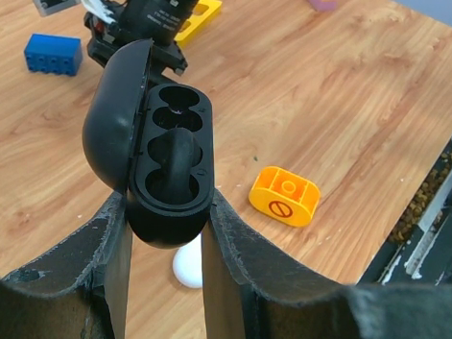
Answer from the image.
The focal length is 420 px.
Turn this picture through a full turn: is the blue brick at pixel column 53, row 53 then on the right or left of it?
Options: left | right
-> left
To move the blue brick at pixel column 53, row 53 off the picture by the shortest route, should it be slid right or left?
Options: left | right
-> left
